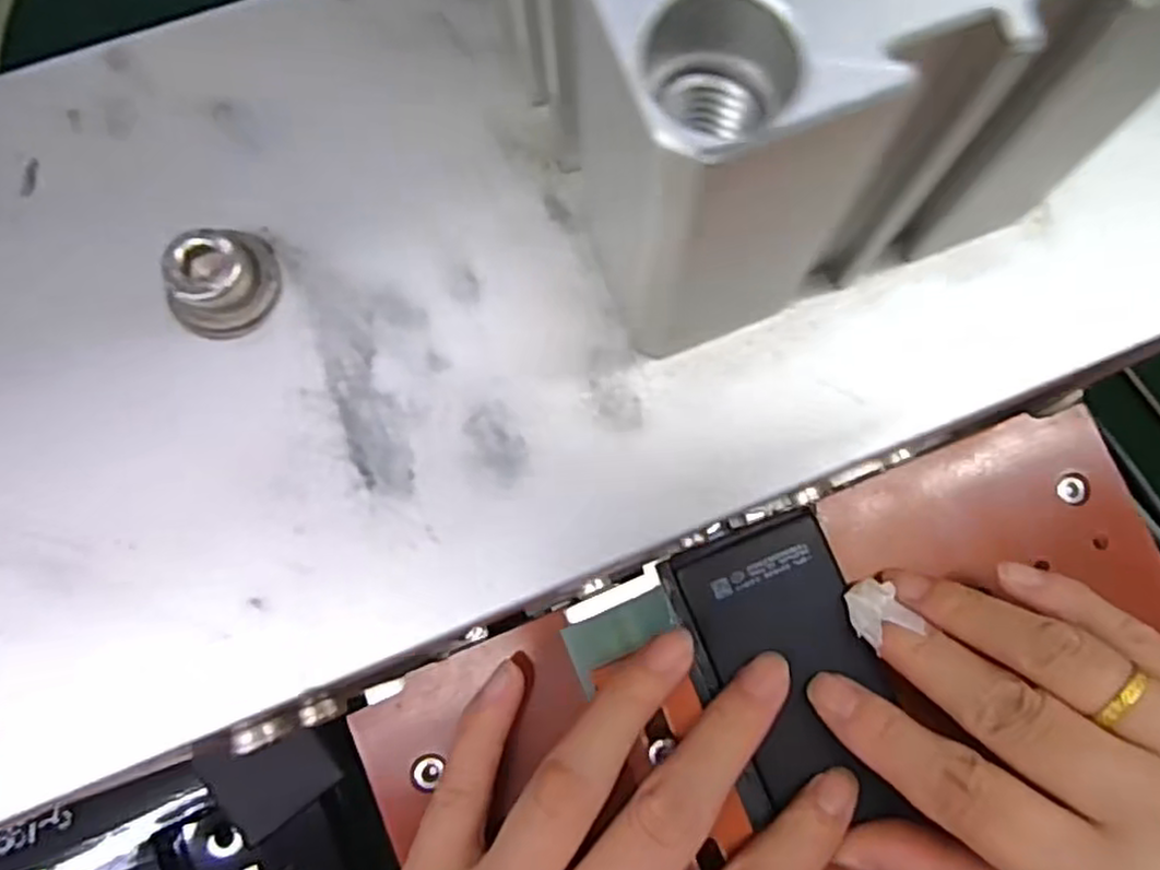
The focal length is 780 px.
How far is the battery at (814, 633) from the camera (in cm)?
20.9
